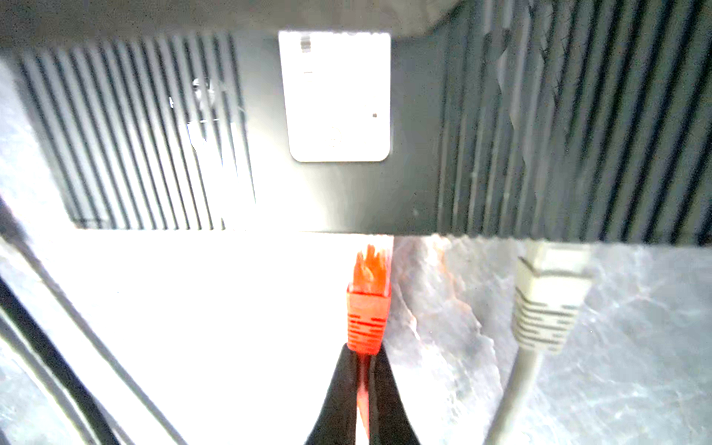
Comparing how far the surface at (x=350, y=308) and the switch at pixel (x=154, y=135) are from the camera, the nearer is the switch at pixel (x=154, y=135).
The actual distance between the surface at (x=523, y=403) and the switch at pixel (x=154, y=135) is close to 14.3 cm.
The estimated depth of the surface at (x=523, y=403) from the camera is 9.7 cm.
